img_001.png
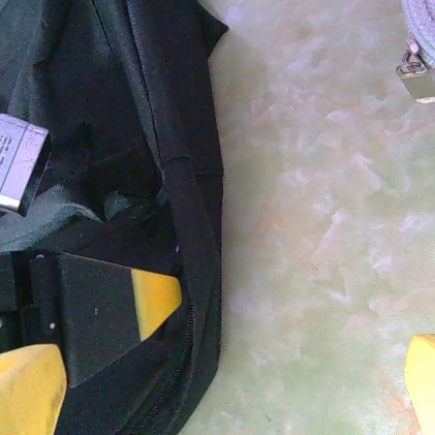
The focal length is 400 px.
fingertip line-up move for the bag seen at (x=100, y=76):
left by 9.2 cm; up by 3.2 cm
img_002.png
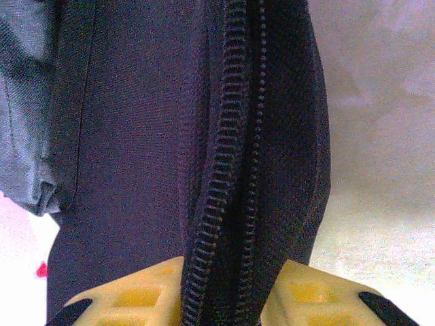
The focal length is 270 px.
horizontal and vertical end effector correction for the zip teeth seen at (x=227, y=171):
right by 0.0 cm; up by 4.4 cm
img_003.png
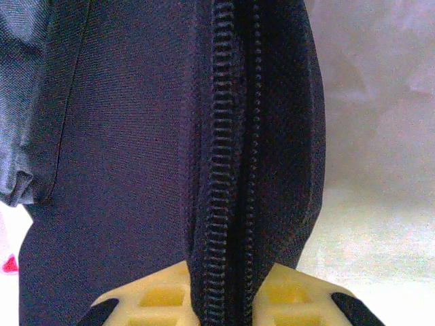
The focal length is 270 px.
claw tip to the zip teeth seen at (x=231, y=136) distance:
5.4 cm
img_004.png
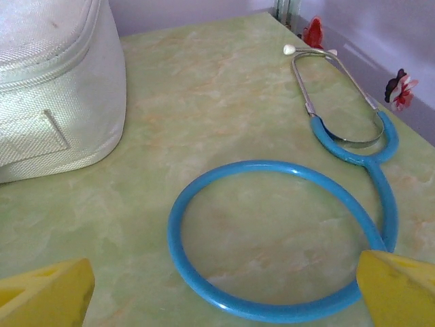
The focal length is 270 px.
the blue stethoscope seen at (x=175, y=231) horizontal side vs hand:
left
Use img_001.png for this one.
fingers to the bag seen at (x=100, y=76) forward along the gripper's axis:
23.0 cm
